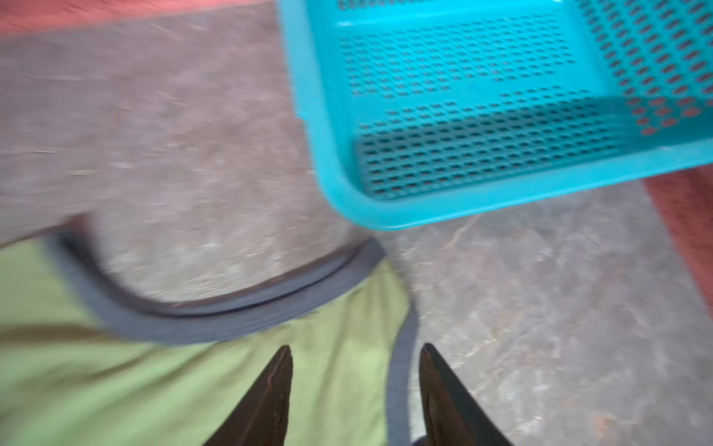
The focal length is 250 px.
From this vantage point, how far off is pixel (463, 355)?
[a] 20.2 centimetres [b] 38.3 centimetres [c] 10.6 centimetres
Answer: [a] 20.2 centimetres
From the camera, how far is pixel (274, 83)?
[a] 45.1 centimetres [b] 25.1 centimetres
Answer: [b] 25.1 centimetres
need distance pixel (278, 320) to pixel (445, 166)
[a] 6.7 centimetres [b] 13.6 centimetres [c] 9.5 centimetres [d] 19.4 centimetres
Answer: [d] 19.4 centimetres
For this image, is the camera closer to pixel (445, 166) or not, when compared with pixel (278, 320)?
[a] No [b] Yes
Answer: [a] No
